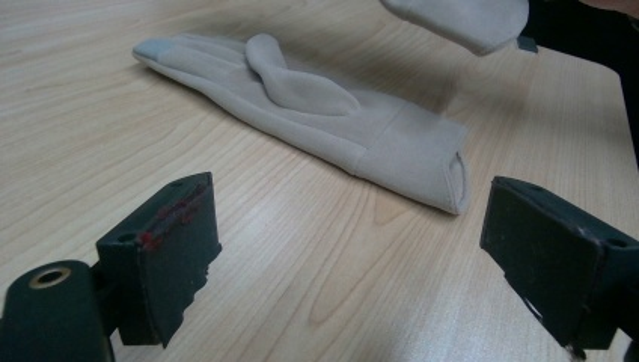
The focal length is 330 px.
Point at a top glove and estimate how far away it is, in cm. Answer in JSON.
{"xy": [366, 131], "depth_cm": 20.4}
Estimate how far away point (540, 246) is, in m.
0.075
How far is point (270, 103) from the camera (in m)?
0.224
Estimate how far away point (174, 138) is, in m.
0.188
